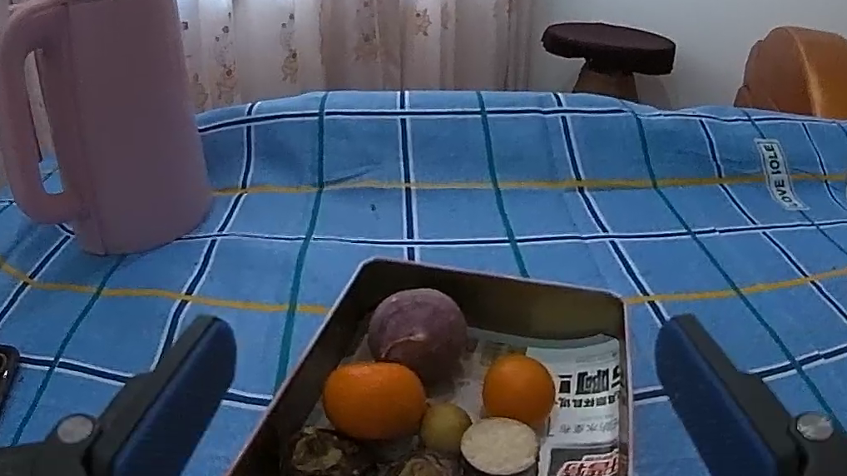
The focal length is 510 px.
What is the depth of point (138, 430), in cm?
6.6
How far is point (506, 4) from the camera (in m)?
2.256
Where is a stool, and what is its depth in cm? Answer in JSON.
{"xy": [608, 55], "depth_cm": 200.5}
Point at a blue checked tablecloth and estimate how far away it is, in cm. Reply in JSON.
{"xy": [458, 188], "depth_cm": 44.6}
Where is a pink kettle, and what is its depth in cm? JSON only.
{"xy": [99, 113], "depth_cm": 30.9}
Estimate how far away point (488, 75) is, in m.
2.266
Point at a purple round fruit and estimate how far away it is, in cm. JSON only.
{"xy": [417, 336], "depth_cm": 23.4}
